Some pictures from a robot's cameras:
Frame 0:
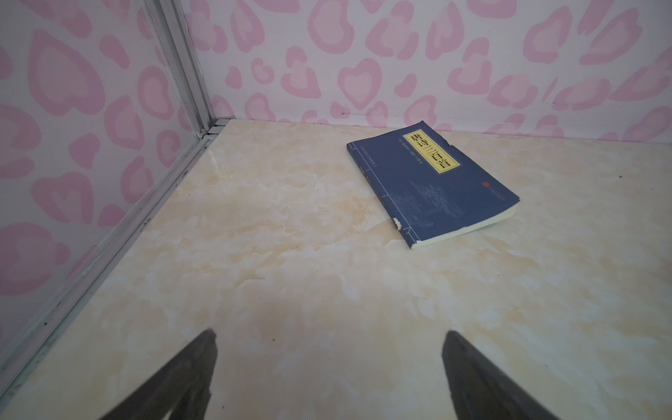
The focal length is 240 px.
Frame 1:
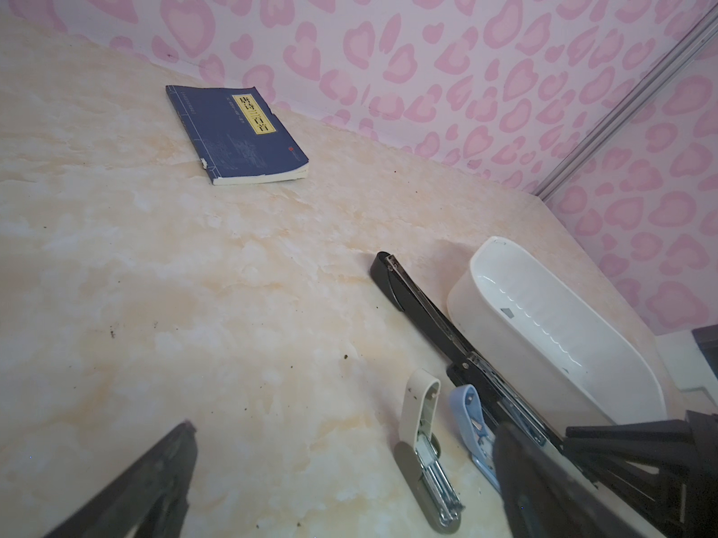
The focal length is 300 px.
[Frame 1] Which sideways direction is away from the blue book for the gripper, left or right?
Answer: Right.
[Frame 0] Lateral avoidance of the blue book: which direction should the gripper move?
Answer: Left.
